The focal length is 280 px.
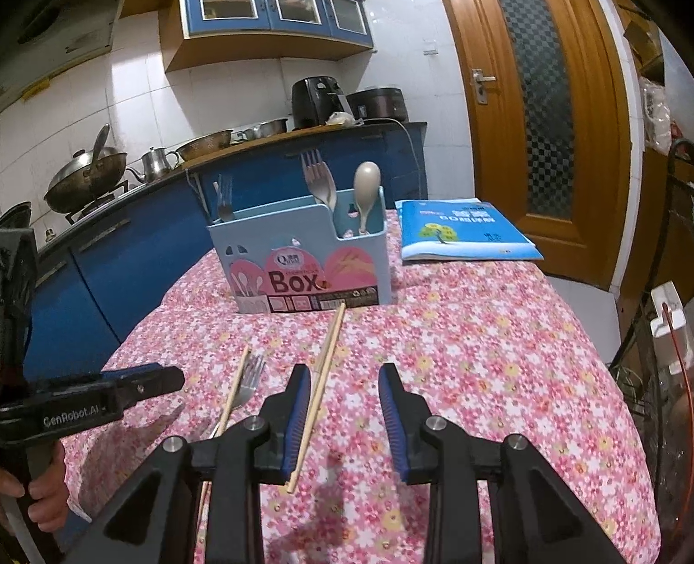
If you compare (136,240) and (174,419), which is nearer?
(174,419)

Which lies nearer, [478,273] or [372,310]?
[372,310]

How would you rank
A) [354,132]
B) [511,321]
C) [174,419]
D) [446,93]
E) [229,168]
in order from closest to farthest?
[174,419] < [511,321] < [229,168] < [354,132] < [446,93]

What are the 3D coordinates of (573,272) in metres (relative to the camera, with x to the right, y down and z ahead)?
(1.188, -0.076, 1.096)

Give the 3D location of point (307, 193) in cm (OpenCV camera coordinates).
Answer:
(-13.2, -30.3, 90.7)

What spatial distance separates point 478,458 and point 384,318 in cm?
19.7

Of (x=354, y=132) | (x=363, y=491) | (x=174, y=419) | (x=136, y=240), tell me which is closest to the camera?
(x=363, y=491)

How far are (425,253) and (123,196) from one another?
0.666m

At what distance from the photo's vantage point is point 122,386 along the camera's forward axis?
4.24 inches

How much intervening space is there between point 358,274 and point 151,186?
57.4cm

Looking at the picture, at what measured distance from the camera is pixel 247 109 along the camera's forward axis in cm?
111.1

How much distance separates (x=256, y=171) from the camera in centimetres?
74.3

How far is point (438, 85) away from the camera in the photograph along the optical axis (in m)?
1.159

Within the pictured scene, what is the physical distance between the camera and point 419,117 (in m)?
1.334

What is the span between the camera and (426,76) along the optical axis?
1.164 m

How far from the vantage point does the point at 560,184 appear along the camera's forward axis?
97.7 centimetres

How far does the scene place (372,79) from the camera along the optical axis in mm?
1356

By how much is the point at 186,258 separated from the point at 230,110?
863 millimetres

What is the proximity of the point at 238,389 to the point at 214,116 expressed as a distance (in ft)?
4.168

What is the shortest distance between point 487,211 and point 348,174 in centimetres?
67.8

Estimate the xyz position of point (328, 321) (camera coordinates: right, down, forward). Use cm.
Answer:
(-1.8, 3.9, 27.3)

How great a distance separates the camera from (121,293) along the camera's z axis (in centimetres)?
51.9

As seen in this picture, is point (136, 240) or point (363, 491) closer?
point (363, 491)
